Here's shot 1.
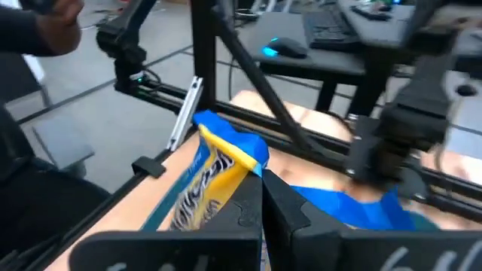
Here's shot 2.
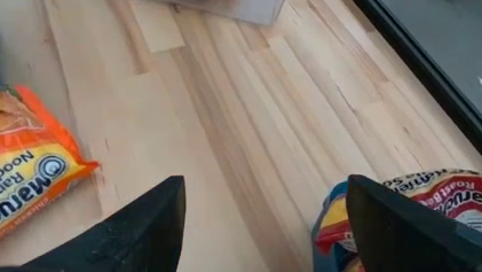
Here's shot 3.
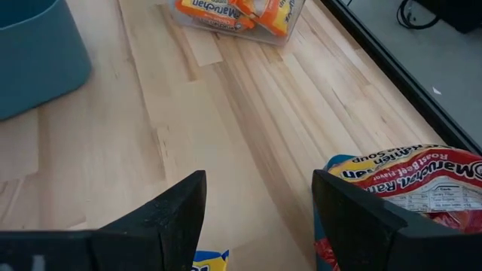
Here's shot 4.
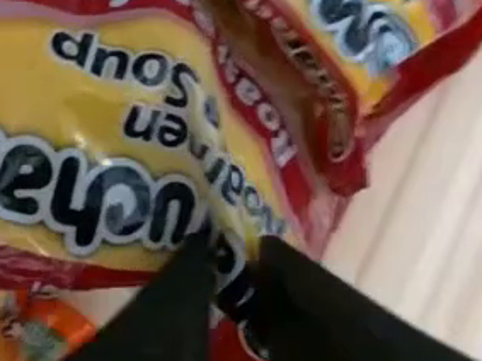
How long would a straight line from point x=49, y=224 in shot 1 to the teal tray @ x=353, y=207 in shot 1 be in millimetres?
561mm
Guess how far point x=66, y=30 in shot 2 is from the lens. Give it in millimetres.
409mm
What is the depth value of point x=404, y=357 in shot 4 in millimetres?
64mm
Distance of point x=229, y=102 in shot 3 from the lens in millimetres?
359mm
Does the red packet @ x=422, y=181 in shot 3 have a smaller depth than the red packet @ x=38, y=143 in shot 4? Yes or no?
no
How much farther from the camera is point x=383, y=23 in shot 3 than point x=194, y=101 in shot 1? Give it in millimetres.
1495mm
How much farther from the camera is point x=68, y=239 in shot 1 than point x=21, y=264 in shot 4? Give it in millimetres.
231mm
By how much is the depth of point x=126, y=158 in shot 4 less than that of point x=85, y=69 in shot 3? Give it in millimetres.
246mm
